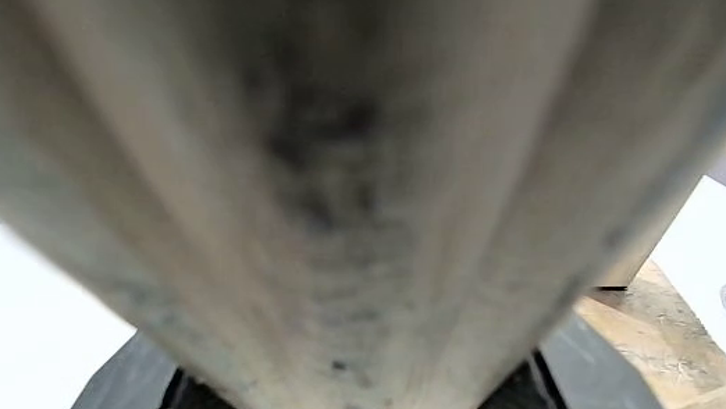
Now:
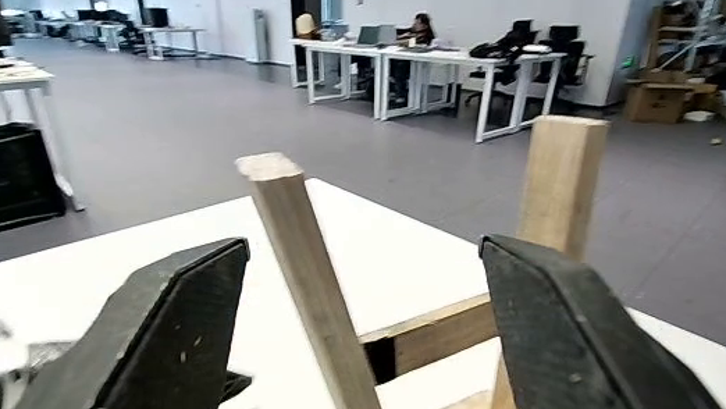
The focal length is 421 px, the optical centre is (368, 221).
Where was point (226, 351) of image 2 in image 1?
on the gripper
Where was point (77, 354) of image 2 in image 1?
on the gripper
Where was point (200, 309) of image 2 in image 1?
on the gripper
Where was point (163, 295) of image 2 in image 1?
on the gripper
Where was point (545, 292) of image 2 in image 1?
on the gripper
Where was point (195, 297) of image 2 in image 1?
on the gripper
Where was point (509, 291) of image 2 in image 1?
on the gripper
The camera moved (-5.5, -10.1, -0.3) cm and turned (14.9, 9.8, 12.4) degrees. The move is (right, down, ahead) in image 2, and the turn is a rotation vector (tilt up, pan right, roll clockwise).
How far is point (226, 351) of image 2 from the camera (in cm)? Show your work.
Same point in image 1: it moves with the camera, so can't triangulate
Depth by eye ~ 8.8 cm
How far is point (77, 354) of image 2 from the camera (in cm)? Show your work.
Same point in image 1: it moves with the camera, so can't triangulate
Depth by eye ~ 5.9 cm
